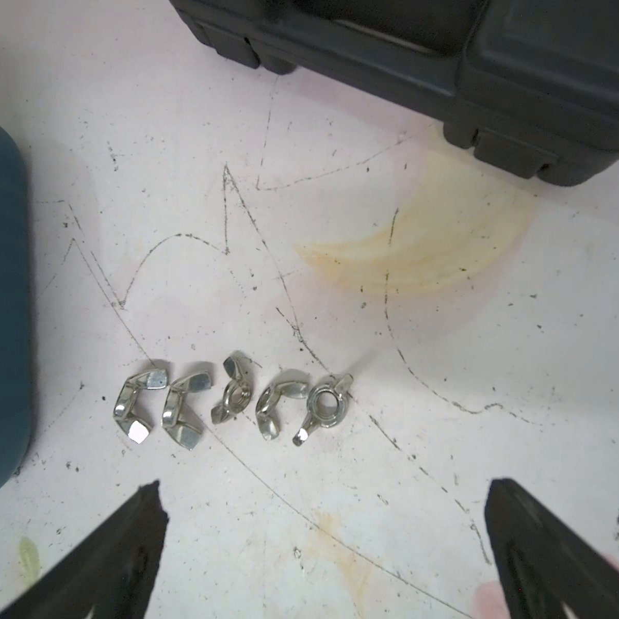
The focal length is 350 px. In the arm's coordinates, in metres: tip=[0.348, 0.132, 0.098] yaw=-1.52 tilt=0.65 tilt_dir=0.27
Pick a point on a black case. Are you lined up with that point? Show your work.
Black case: pixel (550, 82)
Spot straight below the gripper: (351, 438)
Offset right in the image ≈ 0.075 m
Offset up in the image ≈ 0.123 m
Image right, in the arm's axes = (cos(yaw), sin(yaw)) = (cos(-1.52), sin(-1.52)) = (0.051, -0.999)
Image up, in the arm's axes = (-sin(yaw), cos(yaw)) = (0.999, 0.051)
Move = offset right × image right + offset up × image up = 0.075 × (0.051, -0.999) + 0.123 × (0.999, 0.051) = (0.127, -0.069) m
Target = tip + move = (0.348, 0.132) + (0.127, -0.069) = (0.475, 0.063) m
Distance to move = √(0.127² + (-0.069)²) = 0.145 m
Lined up (within 0.02 m)? 0.145 ≥ 0.02, so no
